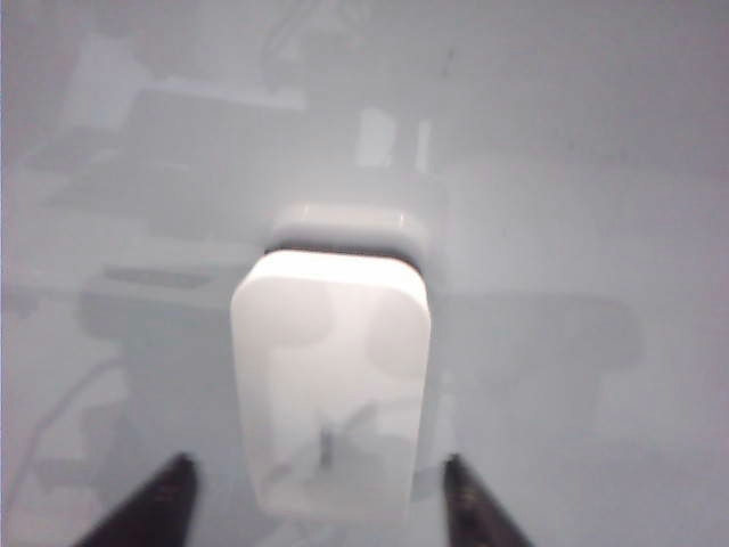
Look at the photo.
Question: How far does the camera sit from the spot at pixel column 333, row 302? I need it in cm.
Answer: The spot at pixel column 333, row 302 sits about 14.5 centimetres away.

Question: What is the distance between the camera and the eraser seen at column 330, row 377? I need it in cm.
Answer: Somewhere near 16.0 centimetres.

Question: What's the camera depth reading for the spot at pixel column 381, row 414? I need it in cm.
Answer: Looks like 16.8 centimetres.

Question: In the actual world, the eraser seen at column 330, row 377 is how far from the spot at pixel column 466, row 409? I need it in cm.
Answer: Roughly 6.1 centimetres in a straight line.

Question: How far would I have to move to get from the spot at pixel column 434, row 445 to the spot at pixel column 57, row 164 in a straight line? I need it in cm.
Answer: That's roughly 16.2 centimetres.

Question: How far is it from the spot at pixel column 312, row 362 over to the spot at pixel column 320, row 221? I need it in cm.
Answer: Straight line: 4.3 centimetres.

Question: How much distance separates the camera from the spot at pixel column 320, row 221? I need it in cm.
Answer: 15.2 centimetres or so.

